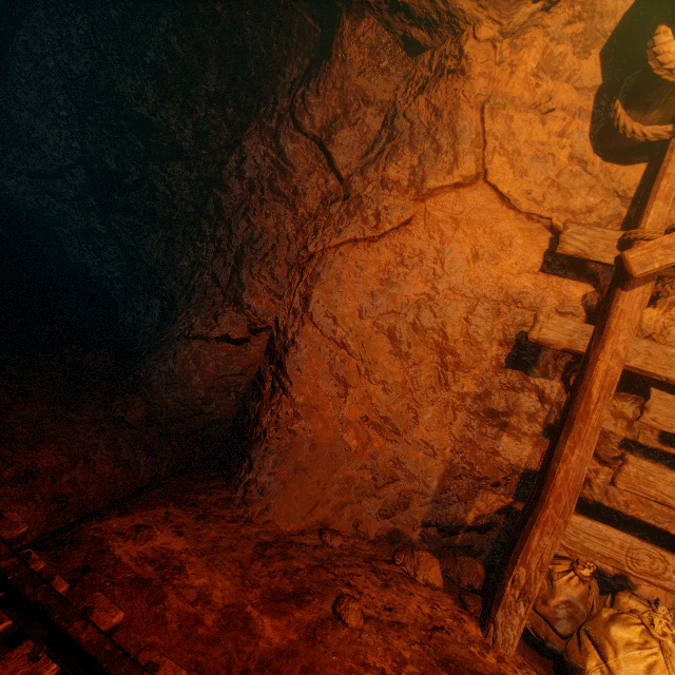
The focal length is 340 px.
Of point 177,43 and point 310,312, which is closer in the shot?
point 310,312

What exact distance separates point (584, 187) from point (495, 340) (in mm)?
1422

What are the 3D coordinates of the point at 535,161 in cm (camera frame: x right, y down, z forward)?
(168, -150, 288)

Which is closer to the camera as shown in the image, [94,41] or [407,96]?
[407,96]

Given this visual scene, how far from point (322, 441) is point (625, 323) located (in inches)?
96.1

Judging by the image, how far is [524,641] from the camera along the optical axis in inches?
98.6

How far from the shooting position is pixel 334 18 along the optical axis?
3.28 meters

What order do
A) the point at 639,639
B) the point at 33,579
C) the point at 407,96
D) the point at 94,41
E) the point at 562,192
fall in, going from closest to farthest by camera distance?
the point at 33,579
the point at 639,639
the point at 562,192
the point at 407,96
the point at 94,41

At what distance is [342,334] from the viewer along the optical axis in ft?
10.6

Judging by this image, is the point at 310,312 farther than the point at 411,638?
Yes

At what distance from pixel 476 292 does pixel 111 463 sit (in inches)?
135

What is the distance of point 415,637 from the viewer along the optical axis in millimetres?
2203

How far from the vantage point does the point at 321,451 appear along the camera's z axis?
3.03 metres

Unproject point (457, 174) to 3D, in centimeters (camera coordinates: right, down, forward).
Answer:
(105, -143, 295)

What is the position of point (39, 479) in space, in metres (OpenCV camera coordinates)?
(-2.05, 0.98, 2.33)

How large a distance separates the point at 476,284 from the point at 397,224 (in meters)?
0.90

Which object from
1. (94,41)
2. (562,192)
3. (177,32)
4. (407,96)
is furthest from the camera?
(94,41)

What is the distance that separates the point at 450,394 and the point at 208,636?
2.46 meters

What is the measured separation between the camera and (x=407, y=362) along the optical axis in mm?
3201

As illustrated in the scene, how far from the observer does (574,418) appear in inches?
91.9

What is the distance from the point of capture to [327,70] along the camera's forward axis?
3342 mm

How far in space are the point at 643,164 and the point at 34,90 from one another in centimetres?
798

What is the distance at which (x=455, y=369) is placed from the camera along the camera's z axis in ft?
10.3
